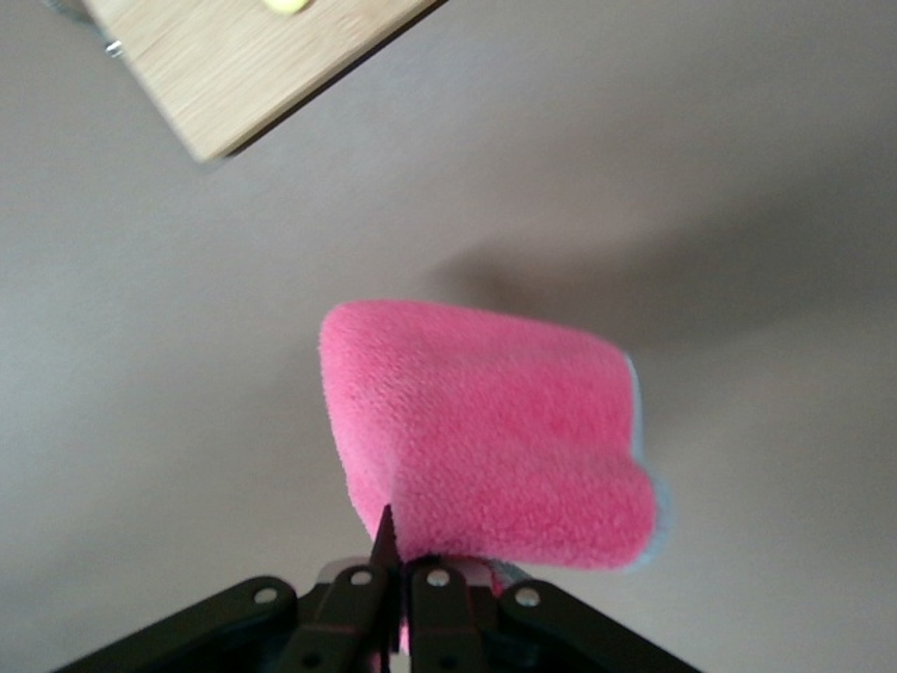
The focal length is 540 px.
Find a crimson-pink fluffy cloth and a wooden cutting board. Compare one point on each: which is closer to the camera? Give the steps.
Crimson-pink fluffy cloth: at (487, 424), depth ≈ 14.6 cm
Wooden cutting board: at (222, 66), depth ≈ 25.8 cm
Compare the depths: 14.6 < 25.8
Answer: crimson-pink fluffy cloth
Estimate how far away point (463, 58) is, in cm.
25.0
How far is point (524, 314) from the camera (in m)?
0.297
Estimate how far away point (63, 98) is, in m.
0.282
